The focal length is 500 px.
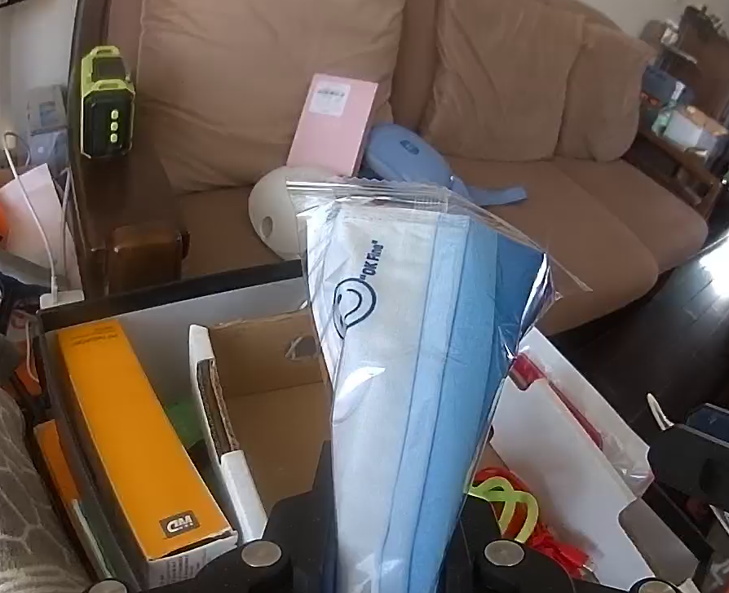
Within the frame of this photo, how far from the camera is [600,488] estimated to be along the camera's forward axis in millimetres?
232

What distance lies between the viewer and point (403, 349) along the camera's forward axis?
0.292ft

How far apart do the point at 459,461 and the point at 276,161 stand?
795mm

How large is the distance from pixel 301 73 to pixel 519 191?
52.1 cm

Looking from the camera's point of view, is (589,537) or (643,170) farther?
(643,170)

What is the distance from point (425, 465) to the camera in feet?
0.268

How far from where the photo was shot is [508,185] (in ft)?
3.711

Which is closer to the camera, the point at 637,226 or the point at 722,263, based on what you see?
the point at 637,226

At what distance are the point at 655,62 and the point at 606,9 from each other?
2.175 feet

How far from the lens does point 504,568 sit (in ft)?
0.230

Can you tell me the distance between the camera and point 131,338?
0.261m

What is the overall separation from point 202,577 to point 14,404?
35.8 centimetres

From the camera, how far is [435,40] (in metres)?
1.054

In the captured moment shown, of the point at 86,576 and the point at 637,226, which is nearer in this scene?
the point at 86,576

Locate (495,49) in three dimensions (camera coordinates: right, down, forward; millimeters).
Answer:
(318, -618, 1116)

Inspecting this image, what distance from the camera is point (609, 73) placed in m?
1.406

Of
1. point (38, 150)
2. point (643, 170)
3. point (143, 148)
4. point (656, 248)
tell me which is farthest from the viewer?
point (643, 170)

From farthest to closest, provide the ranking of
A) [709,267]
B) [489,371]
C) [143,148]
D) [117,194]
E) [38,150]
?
[709,267], [38,150], [143,148], [117,194], [489,371]

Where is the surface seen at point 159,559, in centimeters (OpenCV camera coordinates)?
(-7.7, 9.5, 15.6)

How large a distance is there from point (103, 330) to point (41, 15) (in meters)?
0.913

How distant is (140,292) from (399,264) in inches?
8.29

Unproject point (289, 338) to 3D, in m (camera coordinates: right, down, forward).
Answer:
(-0.042, 0.024, 0.281)

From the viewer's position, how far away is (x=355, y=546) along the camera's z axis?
0.245 ft
